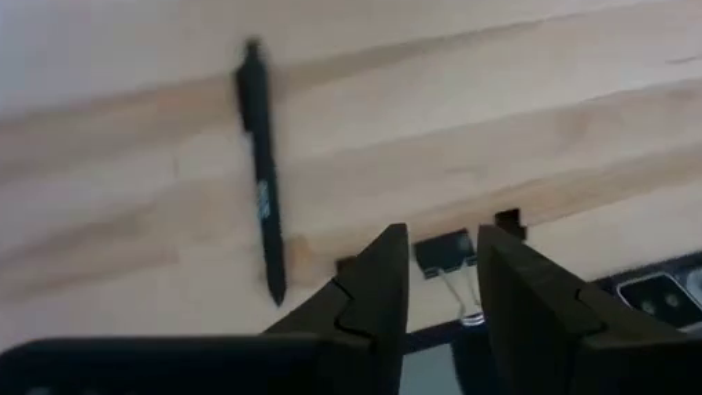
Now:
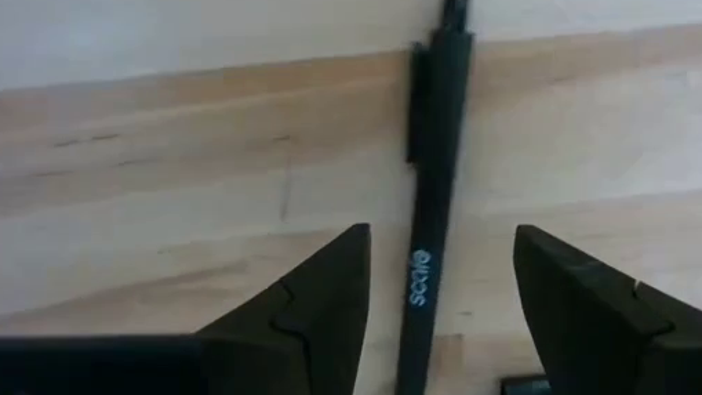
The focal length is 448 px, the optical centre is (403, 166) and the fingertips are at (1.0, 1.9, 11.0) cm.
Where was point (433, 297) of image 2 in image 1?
[276, 212]
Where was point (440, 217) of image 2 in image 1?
[268, 162]
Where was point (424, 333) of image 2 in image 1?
[274, 237]
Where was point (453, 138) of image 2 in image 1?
[267, 117]
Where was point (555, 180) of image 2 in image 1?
[338, 134]
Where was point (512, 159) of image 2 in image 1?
[308, 125]
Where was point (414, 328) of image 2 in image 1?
[267, 234]
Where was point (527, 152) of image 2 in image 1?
[316, 120]
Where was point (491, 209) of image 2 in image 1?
[303, 155]
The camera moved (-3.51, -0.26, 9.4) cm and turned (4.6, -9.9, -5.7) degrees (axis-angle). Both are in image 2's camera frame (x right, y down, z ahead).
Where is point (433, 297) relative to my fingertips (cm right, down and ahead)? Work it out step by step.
Same point in image 1: (276, 212)
Lens distortion: small
With the camera's turn undone = (276, 212) rotated by (-4.6, 9.9, 5.7) degrees = (350, 238)
Parallax in x = 350 − 433 = -83 px
Pixels from centre = 350 − 403 = -53 px
Depth = (focal length × move right − pixels from centre × move ahead) ÷ parallax = (448 × (-3.51) − (-53) × 9.4) ÷ (-83) = (-1572.48 − (-498.2)) ÷ (-83) = -1074.28 ÷ (-83) = 12.9 cm
Right of the camera = (x − centre x) × depth ÷ focal length = (433 − 403) × 12.9 ÷ 448 = 0.9 cm
Down from the camera = (y − centre y) × depth ÷ focal length = (297 − 166) × 12.9 ÷ 448 = 3.8 cm
From the fingertips = (right, down, depth) − fingertips = (0.9, 3.8, 12.9) − (1.0, 1.9, 11.0) = (-0.1, 1.9, 1.9) cm
Is that point where the fingertips would close? no
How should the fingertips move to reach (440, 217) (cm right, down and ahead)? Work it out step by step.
Same point in image 1: (268, 162)
Lens distortion: small
With the camera's turn undone = (268, 162) rotated by (-4.6, 9.9, 5.7) degrees = (348, 188)
Parallax in x = 348 − 440 = -92 px
Pixels from centre = 348 − 403 = -55 px
Depth = (focal length × move right − pixels from centre × move ahead) ÷ parallax = (448 × (-3.51) − (-55) × 9.4) ÷ (-92) = (-1572.48 − (-517)) ÷ (-92) = -1055.48 ÷ (-92) = 11.5 cm
Right of the camera = (x − centre x) × depth ÷ focal length = (440 − 403) × 11.5 ÷ 448 = 0.9 cm
Down from the camera = (y − centre y) × depth ÷ focal length = (217 − 166) × 11.5 ÷ 448 = 1.3 cm
From the fingertips = (right, down, depth) − fingertips = (0.9, 1.3, 11.5) − (1.0, 1.9, 11.0) = (-0.1, -0.6, 0.5) cm
Is that point where the fingertips would close? maybe
